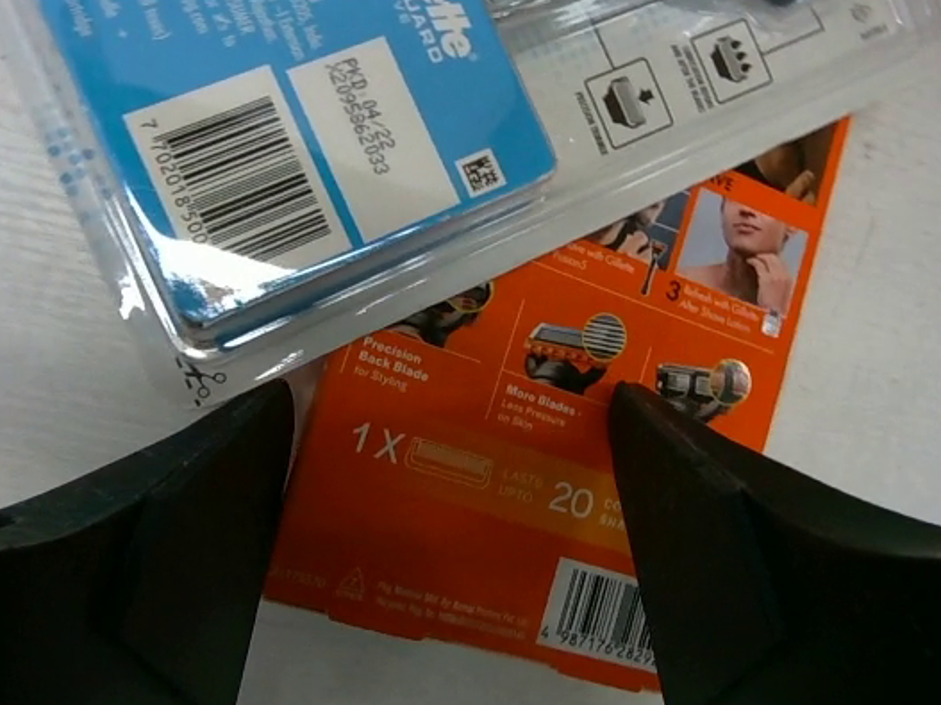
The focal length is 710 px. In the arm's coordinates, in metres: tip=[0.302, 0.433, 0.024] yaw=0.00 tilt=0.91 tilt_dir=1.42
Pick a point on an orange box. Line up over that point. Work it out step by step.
Orange box: pixel (452, 514)
Spot straight below the gripper: (437, 387)
Gap right in the image ≈ 0.001 m
Gap up in the image ≈ -0.023 m
Image right, in the arm's axes = (cos(yaw), sin(yaw)) = (cos(0.00), sin(0.00)) = (1.000, 0.000)
Image up, in the arm's axes = (-sin(yaw), cos(yaw)) = (0.000, 1.000)
Move = gap right × image right + gap up × image up = 0.001 × (1.000, 0.000) + (-0.023) × (0.000, 1.000) = (0.001, -0.023) m
Goal = tip + move = (0.302, 0.433) + (0.001, -0.023) = (0.303, 0.410) m
Length of the move = √(0.001² + (-0.023)²) = 0.023 m
Lined up to begin with (within 0.02 m)? 0.023 ≥ 0.02, so no
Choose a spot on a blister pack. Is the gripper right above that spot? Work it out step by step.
Blister pack: pixel (325, 97)
Spot straight below the gripper: (437, 387)
Gap right in the image ≈ -0.025 m
Gap up in the image ≈ 0.051 m
Image right, in the arm's axes = (cos(yaw), sin(yaw)) = (cos(0.00), sin(0.00)) = (1.000, 0.000)
Image up, in the arm's axes = (-sin(yaw), cos(yaw)) = (0.000, 1.000)
Move = gap right × image right + gap up × image up = -0.025 × (1.000, 0.000) + 0.051 × (0.000, 1.000) = (-0.025, 0.051) m
Goal = tip + move = (0.302, 0.433) + (-0.025, 0.051) = (0.277, 0.484) m
Length of the move = √((-0.025)² + 0.051²) = 0.057 m
Lined up (within 0.02 m)? 0.057 ≥ 0.02, so no
